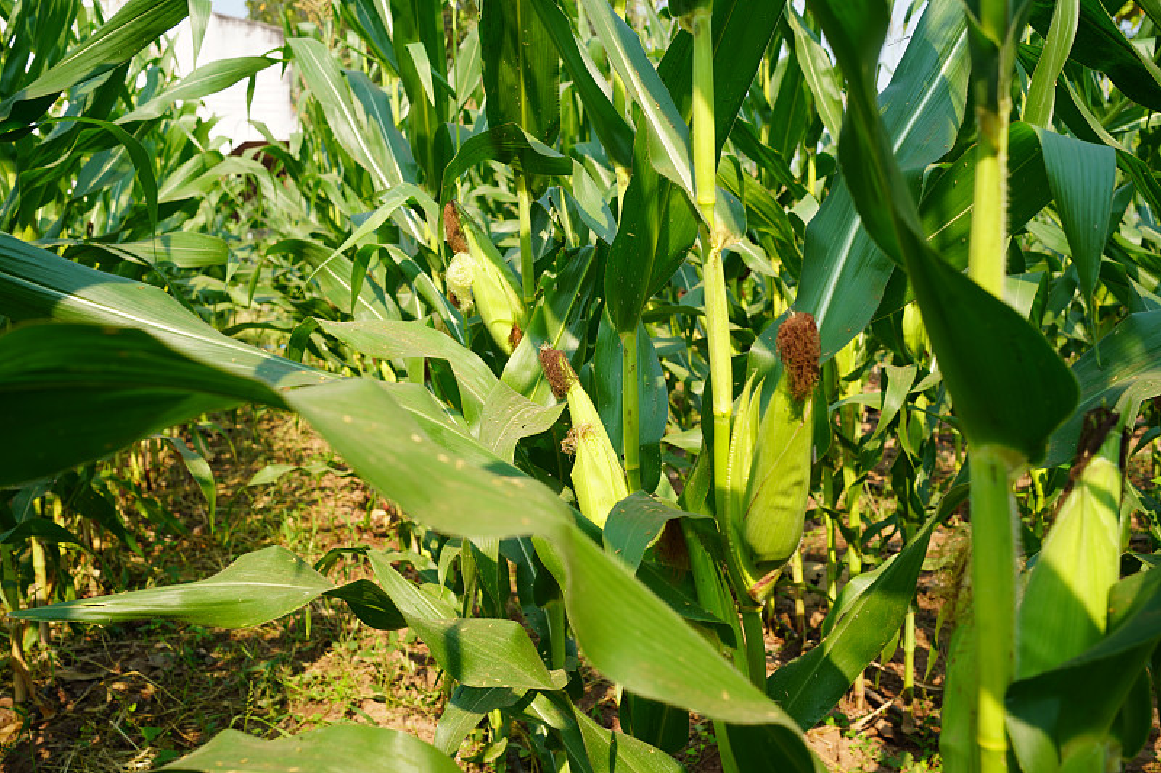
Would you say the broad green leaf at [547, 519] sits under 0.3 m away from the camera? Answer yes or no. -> No
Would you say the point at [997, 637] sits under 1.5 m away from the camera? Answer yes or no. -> Yes
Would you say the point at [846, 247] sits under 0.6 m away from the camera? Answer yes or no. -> No
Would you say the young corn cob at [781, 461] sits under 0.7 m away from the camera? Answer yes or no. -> No
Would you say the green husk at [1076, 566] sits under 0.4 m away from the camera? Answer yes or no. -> No
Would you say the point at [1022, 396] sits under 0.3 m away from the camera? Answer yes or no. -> No
